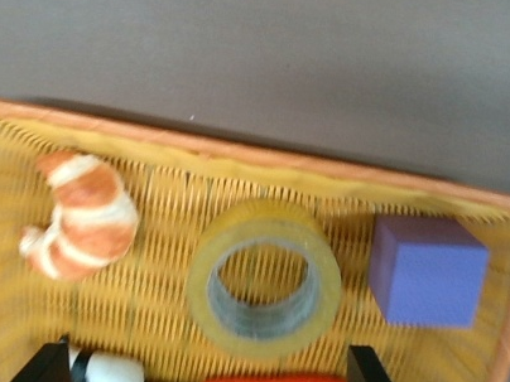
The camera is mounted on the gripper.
Suppose I rotate this shot 90° clockwise to make it portrait. Will the tape sit lower or higher in the frame than the croissant? lower
If the croissant were pushed sideways until it fit snugly against the tape, which way would it travel in the photo, right or left? right
If the image is covered over from the bottom upward, is the croissant hidden before the tape? no
